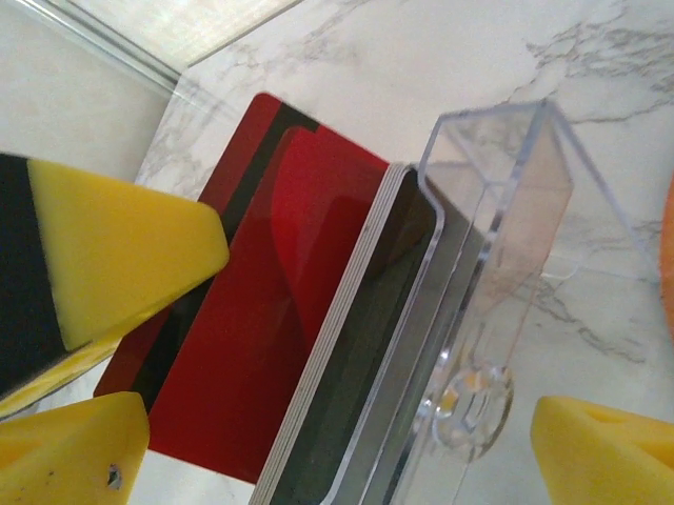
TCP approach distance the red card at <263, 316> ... 1.3 centimeters
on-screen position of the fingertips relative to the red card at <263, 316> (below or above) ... Below
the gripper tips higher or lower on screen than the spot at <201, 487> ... Higher
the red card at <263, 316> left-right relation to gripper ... Left
